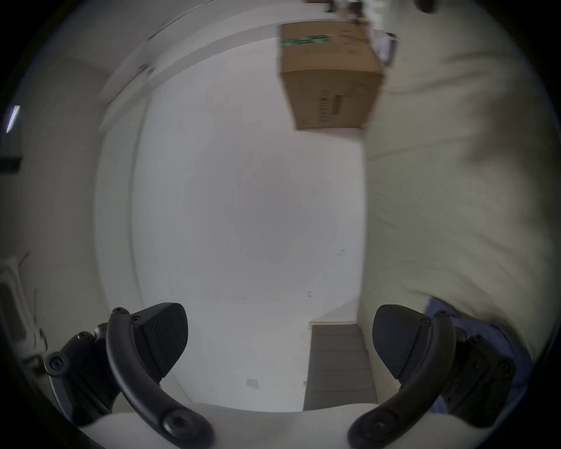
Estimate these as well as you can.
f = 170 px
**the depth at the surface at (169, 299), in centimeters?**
160.8cm or so.

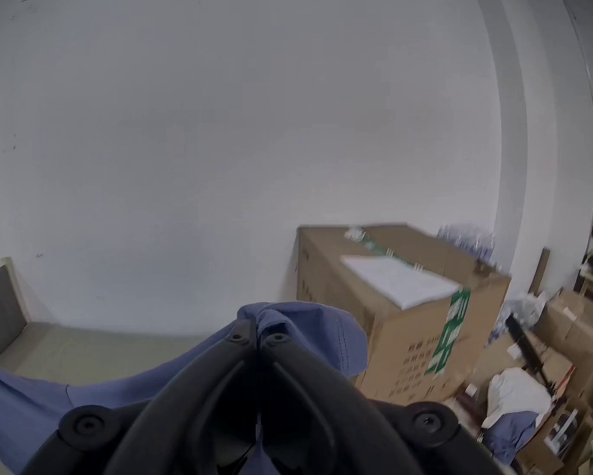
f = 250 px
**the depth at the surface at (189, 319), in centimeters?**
103.4cm or so.

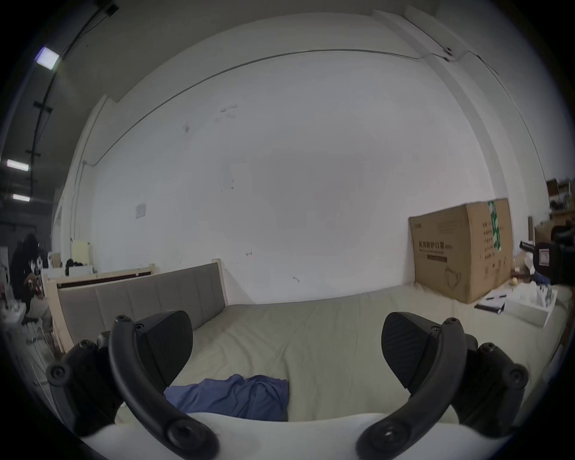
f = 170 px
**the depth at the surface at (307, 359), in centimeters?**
49.4cm or so.

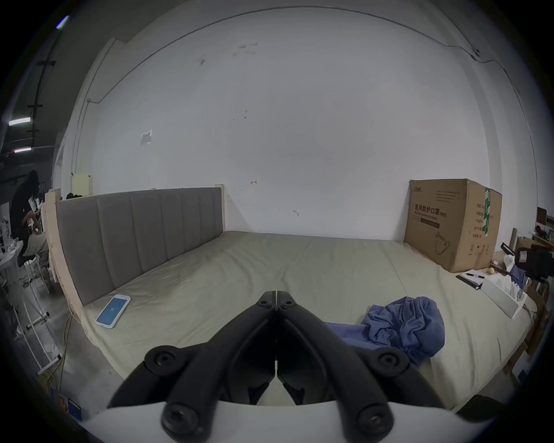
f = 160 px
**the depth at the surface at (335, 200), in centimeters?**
115.7cm or so.

